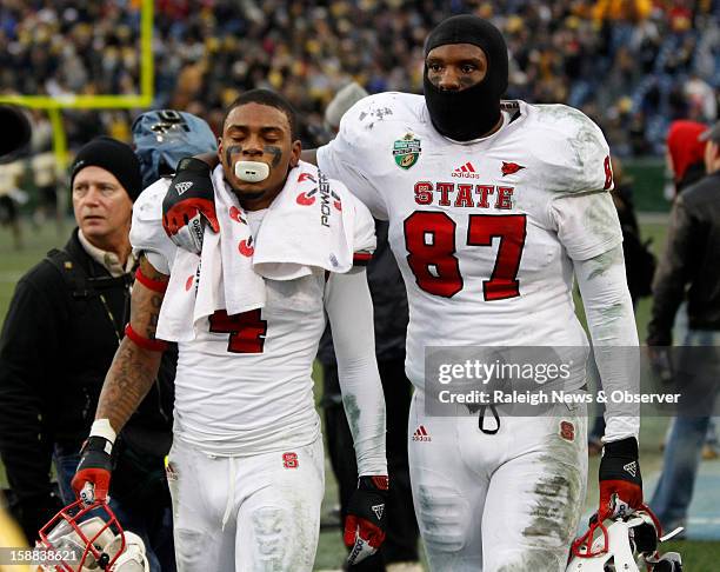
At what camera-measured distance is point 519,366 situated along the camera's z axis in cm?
773

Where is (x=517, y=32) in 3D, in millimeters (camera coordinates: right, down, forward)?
(3091, -4990, 56250)

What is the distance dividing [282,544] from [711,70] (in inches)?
1782

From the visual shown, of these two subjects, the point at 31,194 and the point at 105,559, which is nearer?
the point at 105,559

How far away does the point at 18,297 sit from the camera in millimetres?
8984

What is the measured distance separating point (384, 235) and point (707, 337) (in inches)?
76.5

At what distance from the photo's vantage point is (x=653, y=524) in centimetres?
743

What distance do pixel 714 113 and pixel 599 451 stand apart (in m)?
32.9

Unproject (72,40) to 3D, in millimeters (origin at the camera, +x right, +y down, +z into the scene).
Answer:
(-5932, -5058, 58937)

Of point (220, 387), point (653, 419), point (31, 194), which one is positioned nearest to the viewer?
point (220, 387)

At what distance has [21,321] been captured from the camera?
29.1 ft

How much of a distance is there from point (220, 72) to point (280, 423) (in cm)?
4962

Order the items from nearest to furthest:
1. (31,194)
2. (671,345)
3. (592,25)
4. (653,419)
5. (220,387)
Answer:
1. (220,387)
2. (671,345)
3. (653,419)
4. (31,194)
5. (592,25)

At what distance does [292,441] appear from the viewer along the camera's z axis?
7359mm

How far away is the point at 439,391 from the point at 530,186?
2.04ft

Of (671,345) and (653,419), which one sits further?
(653,419)

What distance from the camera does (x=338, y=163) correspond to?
26.8 feet

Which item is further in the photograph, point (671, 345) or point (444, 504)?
point (671, 345)

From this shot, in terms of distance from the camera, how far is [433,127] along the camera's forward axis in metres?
7.91

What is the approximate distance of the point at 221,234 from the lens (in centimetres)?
745

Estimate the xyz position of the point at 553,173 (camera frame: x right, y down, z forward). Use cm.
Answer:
(51, -30, 757)

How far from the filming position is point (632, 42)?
5441cm

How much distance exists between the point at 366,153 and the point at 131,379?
912 millimetres
